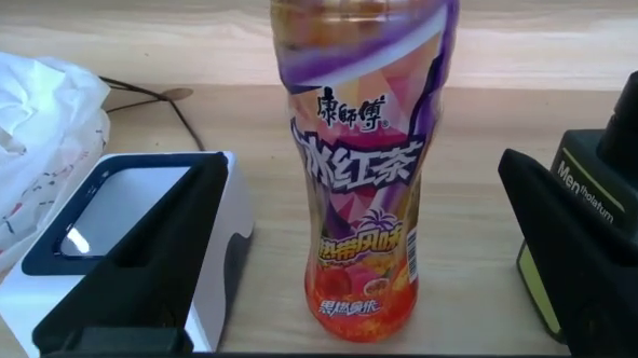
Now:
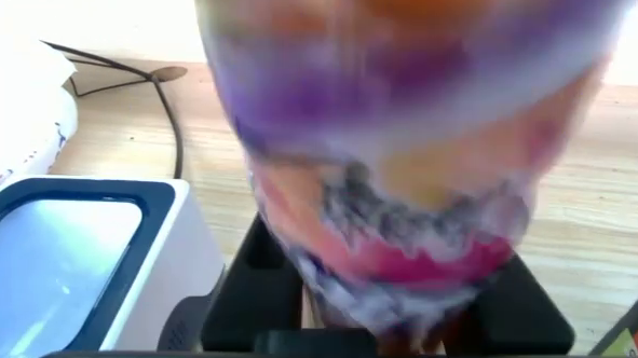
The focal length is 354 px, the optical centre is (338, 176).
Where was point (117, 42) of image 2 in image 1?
[129, 69]
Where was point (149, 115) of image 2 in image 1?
[168, 127]
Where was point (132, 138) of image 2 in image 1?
[157, 144]
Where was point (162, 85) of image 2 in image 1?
[176, 103]
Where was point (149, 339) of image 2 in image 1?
[222, 248]
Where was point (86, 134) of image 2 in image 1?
[118, 142]
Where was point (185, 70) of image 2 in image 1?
[191, 91]
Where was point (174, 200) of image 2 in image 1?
[228, 161]
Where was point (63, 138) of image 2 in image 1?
[104, 143]
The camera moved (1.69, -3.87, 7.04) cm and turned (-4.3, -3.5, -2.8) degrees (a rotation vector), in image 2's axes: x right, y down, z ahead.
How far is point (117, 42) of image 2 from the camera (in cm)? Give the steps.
Same point in image 1: (129, 69)
Lens distortion: small
With the camera's turn undone = (129, 69) rotated by (4.3, 3.5, 2.8) degrees = (158, 34)
Disparity in x = 158 - 117 = 41 px
Pixels from centre = 158 - 338 = -180 px
Depth = (focal length × move right - pixels from centre × move ahead) / disparity = (354 × 1.69 - (-180) × 7.04) / 41 = (598.26 - (-1267.2)) / 41 = 1865.46 / 41 = 45.5 cm
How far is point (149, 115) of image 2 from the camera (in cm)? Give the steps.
Same point in image 1: (168, 127)
Lens distortion: small
With the camera's turn undone = (168, 127) rotated by (4.3, 3.5, 2.8) degrees = (195, 94)
Disparity in x = 195 - 149 = 46 px
Pixels from centre = 195 - 338 = -143 px
Depth = (focal length × move right - pixels from centre × move ahead) / disparity = (354 × 1.69 - (-143) × 7.04) / 46 = (598.26 - (-1006.72)) / 46 = 1604.98 / 46 = 34.9 cm
